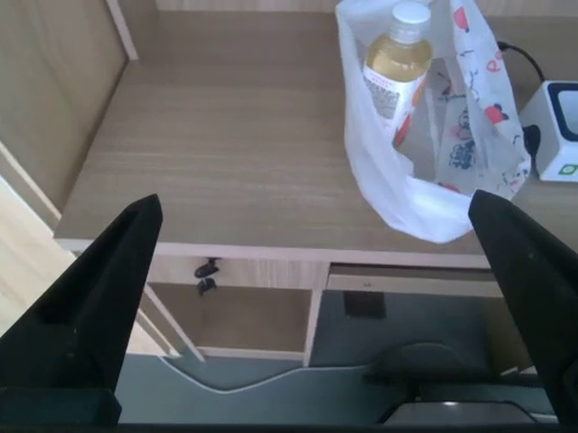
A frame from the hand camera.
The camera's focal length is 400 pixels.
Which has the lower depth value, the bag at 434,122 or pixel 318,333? Closer: the bag at 434,122
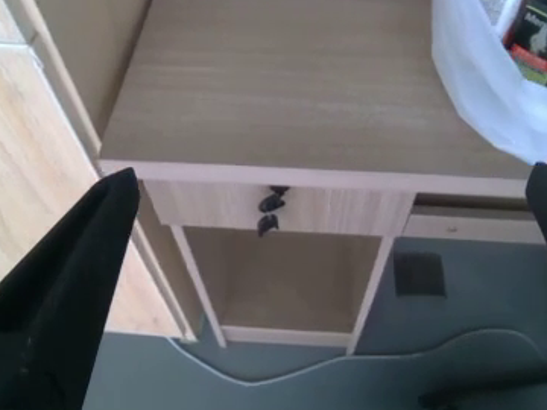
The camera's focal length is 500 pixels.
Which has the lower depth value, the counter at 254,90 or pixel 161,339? Closer: the counter at 254,90
